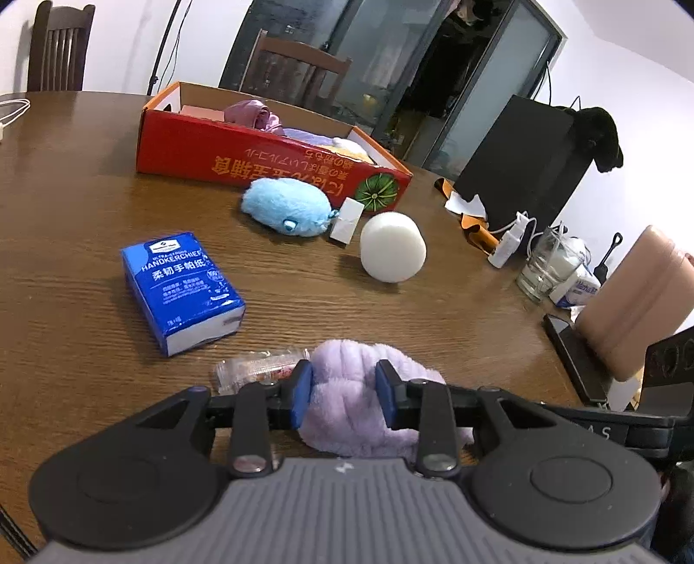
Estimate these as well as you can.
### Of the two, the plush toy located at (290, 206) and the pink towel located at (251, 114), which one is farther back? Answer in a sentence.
In this photo, of the plush toy located at (290, 206) and the pink towel located at (251, 114), the more distant one is the pink towel.

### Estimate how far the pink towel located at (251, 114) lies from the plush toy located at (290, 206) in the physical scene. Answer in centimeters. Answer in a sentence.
The actual distance between the plush toy located at (290, 206) and the pink towel located at (251, 114) is close to 19.2 centimeters.

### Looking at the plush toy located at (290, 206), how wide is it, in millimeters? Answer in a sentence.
The plush toy located at (290, 206) is approximately 85 millimeters in width.

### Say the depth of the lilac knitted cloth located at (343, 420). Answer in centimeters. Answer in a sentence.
From the viewpoint of this photo, the lilac knitted cloth located at (343, 420) is 13.5 centimeters away.

